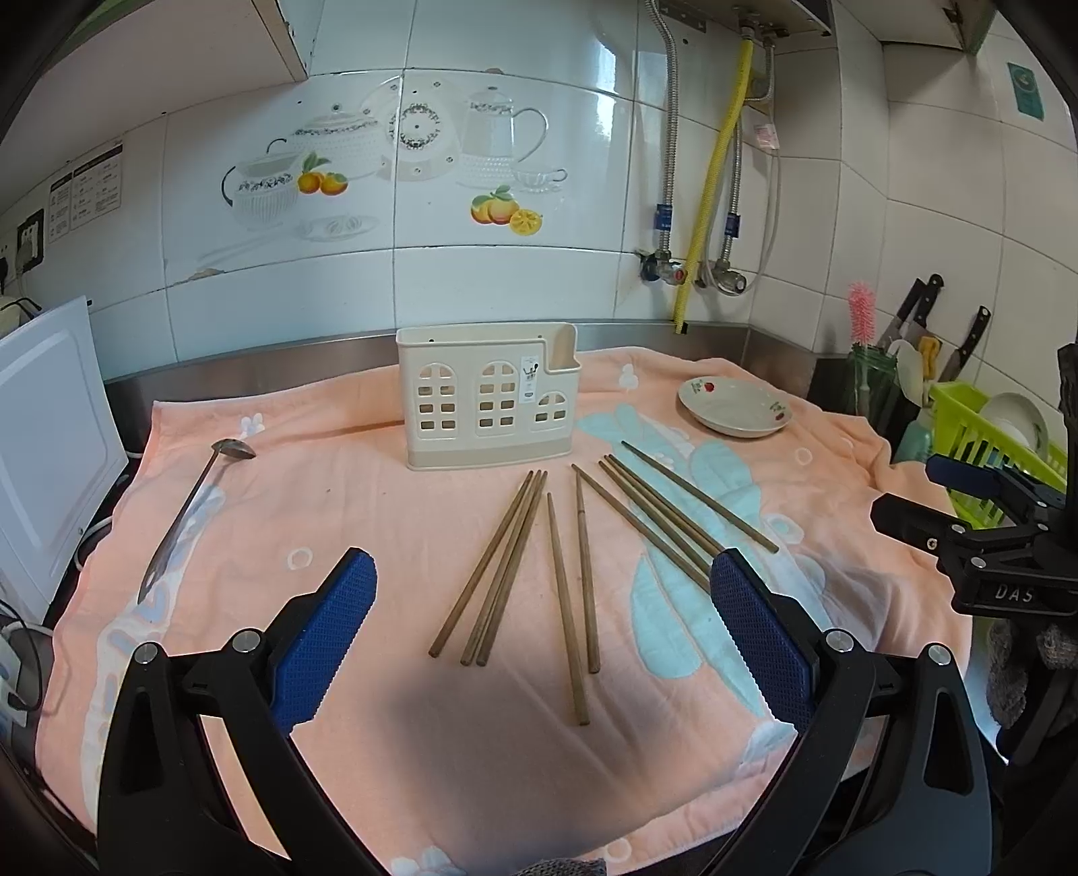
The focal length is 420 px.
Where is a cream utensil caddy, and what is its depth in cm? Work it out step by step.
Position in the image: (488, 393)
Opposite edges: (401, 400), (577, 388)
Size in pixels = √((577 − 401)² + (400 − 388)²) = 176 px
Physical size ≈ 18.6 cm
Depth = focal length × physical size ÷ size in pixels = 420 × 18.6 ÷ 176 = 44.4 cm
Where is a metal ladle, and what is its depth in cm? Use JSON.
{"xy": [234, 448], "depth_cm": 38.0}
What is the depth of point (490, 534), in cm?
35.7
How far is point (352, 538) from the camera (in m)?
0.333
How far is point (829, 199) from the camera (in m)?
0.491
